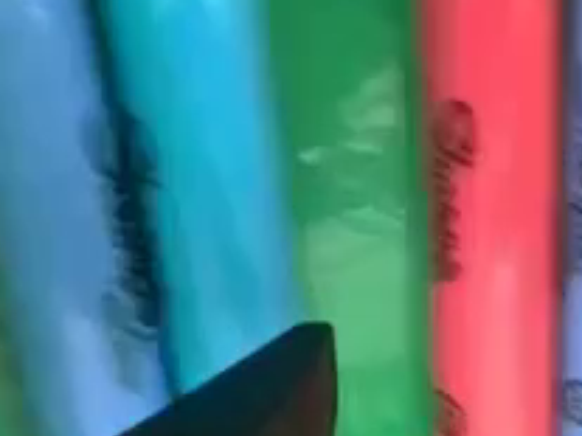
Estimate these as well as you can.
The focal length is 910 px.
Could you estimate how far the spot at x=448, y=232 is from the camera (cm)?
11.4
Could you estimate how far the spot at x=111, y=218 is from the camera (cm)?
11.1
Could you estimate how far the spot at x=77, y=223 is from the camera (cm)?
10.9
